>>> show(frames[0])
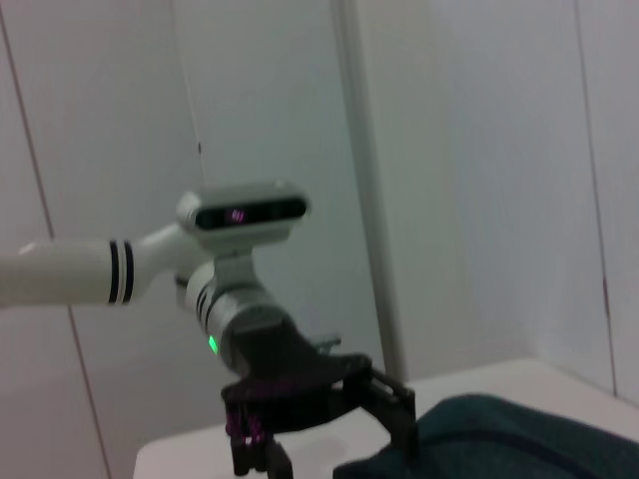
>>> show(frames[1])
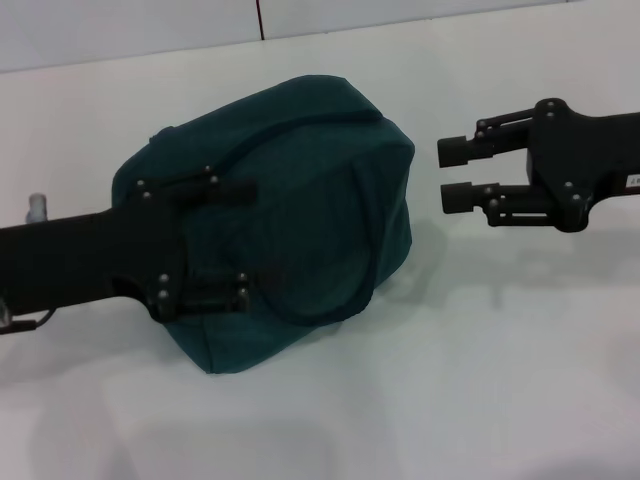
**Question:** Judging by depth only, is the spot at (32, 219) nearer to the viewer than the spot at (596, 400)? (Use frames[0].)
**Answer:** No

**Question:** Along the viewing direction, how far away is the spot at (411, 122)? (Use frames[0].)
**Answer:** Approx. 111.5 centimetres

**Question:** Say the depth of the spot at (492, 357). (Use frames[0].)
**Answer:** Approx. 100.4 centimetres

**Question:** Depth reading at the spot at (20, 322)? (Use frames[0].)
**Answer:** Approx. 135.6 centimetres

